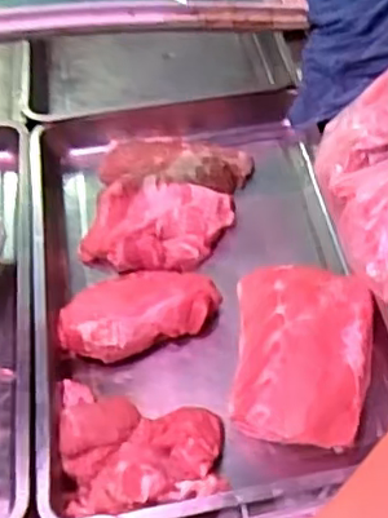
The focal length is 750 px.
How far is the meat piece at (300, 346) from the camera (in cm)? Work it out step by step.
Edges: (300, 265), (300, 444)
True span ≈ 19.5 cm
Span in the image = 444 − 265 = 179 px
Depth = focal length × true span ÷ span in the image = 750 × 19.5 ÷ 179 = 81.7 cm
